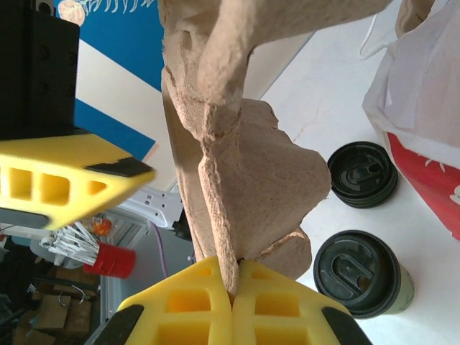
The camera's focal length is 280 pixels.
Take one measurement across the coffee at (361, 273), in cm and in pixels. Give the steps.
True size: about 11.7 cm
Opposite edges: (322, 245), (407, 306)
Size in pixels = sqrt((407 - 322)^2 + (306 - 245)^2) = 105 px
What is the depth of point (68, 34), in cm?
13.6
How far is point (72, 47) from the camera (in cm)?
14.0
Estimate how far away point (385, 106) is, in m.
0.184
